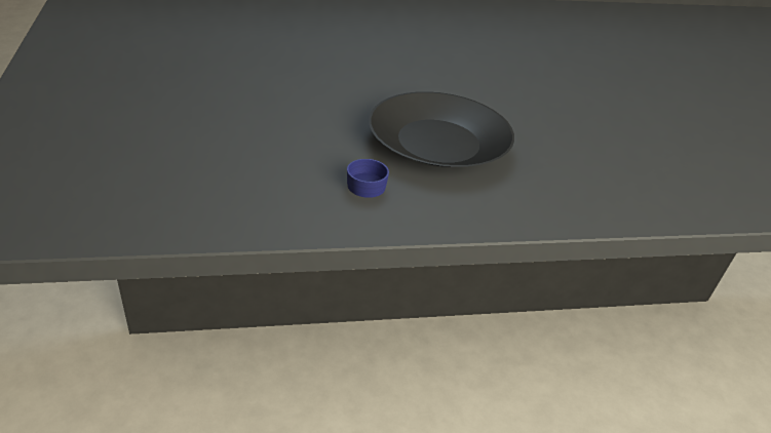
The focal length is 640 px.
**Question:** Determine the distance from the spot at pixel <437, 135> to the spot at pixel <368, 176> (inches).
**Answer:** 5.4 in

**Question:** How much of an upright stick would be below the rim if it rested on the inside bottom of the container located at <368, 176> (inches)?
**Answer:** 0.7 in

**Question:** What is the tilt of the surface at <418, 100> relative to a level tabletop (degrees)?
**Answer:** 32°

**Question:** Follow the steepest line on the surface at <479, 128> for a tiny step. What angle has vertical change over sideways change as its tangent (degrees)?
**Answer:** 26°

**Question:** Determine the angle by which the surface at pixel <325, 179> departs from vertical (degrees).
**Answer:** 90°

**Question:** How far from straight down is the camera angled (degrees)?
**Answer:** 53°

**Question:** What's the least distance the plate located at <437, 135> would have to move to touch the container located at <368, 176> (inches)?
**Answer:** 1.1 in

